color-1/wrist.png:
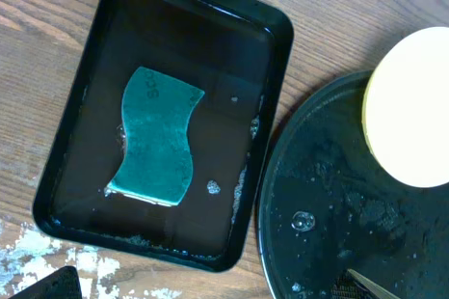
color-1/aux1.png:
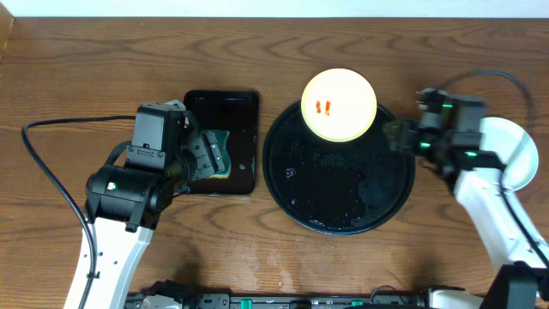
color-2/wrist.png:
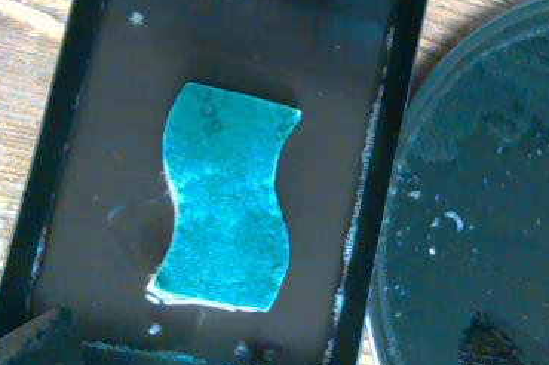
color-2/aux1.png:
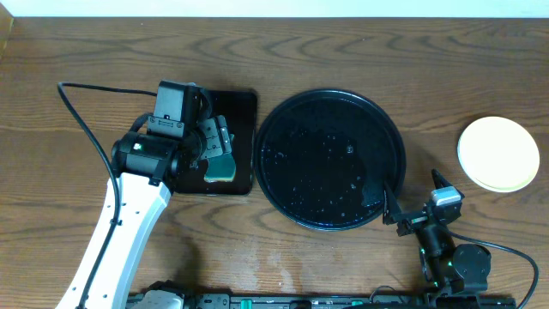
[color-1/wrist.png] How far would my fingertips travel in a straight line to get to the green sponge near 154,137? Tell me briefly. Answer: About 21.8 centimetres straight-line.
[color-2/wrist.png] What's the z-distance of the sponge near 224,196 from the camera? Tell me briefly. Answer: Looks like 26.7 centimetres.
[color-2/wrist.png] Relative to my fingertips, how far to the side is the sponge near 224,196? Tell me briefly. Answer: Roughly 2.7 centimetres to the left for the sponge near 224,196.
